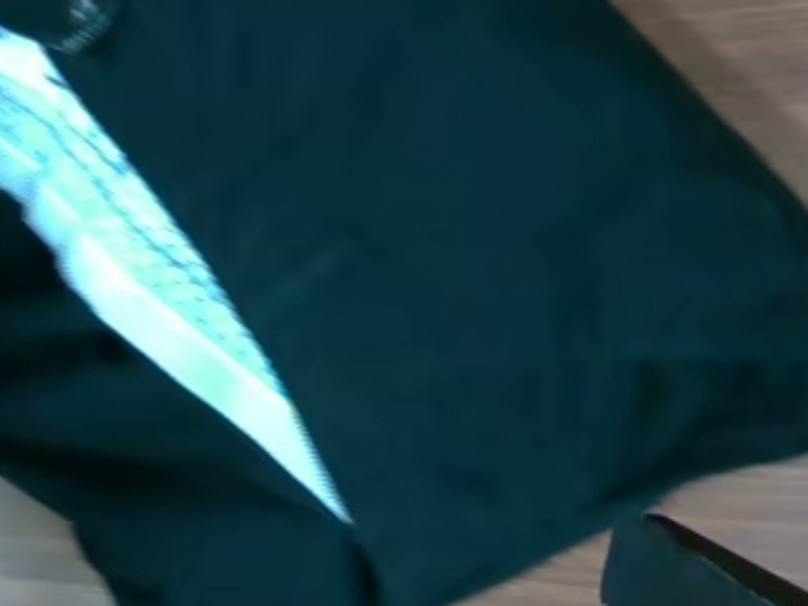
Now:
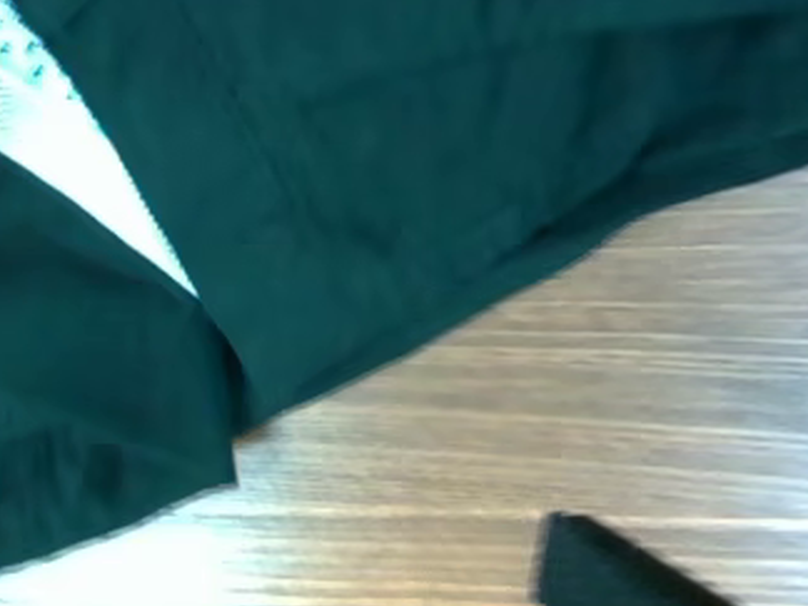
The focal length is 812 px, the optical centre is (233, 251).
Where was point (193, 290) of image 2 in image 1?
[345, 517]
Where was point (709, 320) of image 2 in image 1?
hidden
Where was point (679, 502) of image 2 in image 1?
out of view
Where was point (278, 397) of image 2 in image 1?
out of view
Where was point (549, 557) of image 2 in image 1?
on the gripper
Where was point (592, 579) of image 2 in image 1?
on the gripper
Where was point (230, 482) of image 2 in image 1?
out of view
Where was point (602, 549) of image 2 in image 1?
on the gripper
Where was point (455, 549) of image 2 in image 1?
out of view
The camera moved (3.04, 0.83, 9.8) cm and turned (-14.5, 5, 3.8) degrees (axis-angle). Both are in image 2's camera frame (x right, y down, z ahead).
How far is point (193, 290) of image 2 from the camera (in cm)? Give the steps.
Same point in image 1: (345, 517)
Lens distortion: small
Without the rotation = (345, 517) rotated by (14.5, -5, -3.8) degrees = (279, 296)
Disparity in x = 279 - 193 = 86 px
Pixels from centre = 279 - 233 = 46 px
Depth = (focal length × move right - pixels from centre × move ahead) / disparity = (812 × 3.04 - 46 × 9.8) / 86 = (2468.48 - 450.8) / 86 = 2017.68 / 86 = 23.5 cm
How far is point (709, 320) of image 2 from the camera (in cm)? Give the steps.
Same point in image 1: hidden, so can't triangulate
Depth ≈ 21.4 cm
